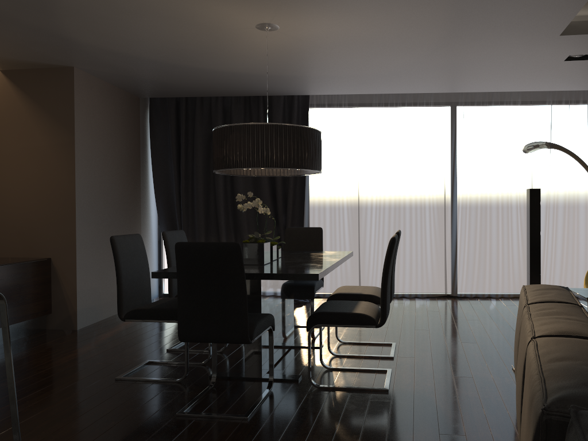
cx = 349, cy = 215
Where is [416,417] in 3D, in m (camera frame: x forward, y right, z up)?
(2.75, 0.36, -1.10)

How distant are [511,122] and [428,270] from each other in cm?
215

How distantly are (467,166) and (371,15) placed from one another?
324 centimetres

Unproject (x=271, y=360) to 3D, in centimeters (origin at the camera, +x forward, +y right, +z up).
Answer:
(322, -50, -92)

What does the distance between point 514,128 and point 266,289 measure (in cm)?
421

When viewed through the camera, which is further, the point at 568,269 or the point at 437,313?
the point at 568,269

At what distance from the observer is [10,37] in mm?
3960

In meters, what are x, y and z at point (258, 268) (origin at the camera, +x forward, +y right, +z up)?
(3.23, -0.59, -0.34)

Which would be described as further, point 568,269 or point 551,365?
point 568,269

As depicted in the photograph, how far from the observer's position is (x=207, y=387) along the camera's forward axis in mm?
3193

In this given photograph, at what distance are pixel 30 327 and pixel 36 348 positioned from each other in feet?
1.90

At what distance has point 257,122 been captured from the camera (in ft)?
20.7

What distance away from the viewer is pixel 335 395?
10.1 feet

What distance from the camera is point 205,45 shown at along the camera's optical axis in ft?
13.7

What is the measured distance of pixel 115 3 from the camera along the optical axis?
333cm

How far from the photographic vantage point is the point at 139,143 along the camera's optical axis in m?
6.10

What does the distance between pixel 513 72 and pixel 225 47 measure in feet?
9.24

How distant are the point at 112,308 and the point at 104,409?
281 centimetres

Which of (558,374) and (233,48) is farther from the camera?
(233,48)

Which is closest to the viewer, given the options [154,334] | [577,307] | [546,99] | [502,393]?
[577,307]

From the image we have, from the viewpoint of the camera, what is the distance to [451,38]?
4053 millimetres

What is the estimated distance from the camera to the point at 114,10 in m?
3.45

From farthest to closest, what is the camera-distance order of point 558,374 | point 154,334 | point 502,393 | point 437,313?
point 437,313 → point 154,334 → point 502,393 → point 558,374
